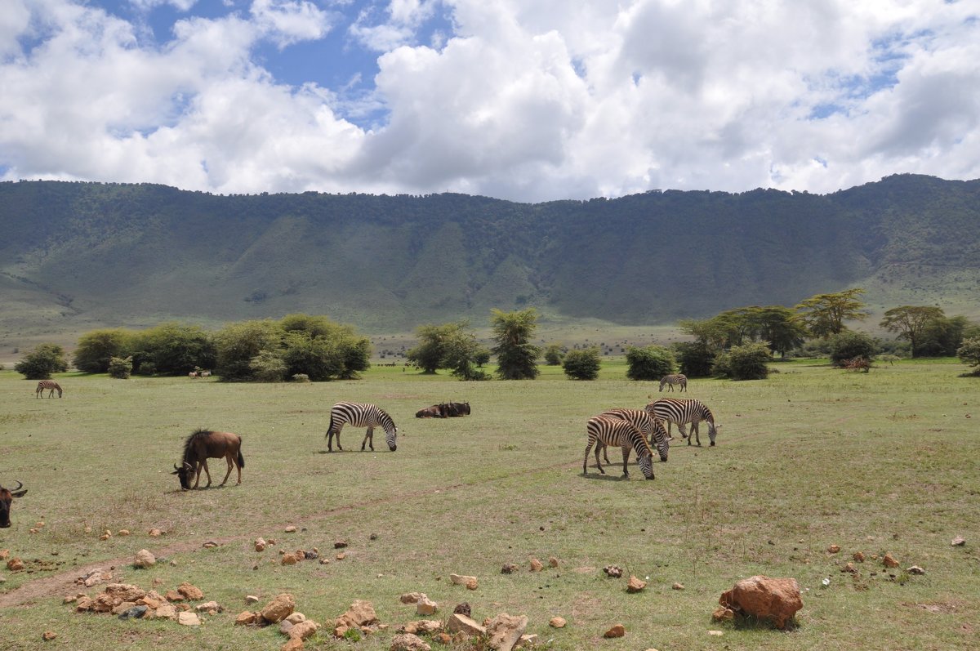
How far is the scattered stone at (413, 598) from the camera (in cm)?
839.8
